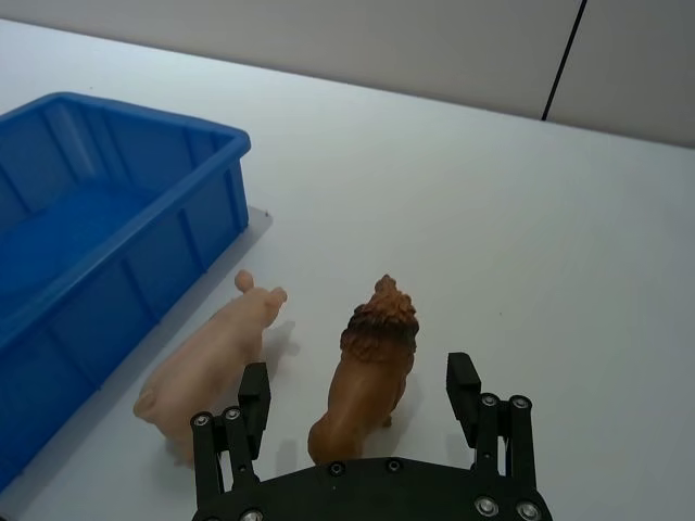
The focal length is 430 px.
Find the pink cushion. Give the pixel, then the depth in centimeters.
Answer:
Not in frame.
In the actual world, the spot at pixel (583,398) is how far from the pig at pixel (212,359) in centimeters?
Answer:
19.6 cm.
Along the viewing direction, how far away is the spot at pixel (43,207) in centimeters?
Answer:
33.3 cm.
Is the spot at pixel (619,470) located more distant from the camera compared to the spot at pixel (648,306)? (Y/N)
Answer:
N.
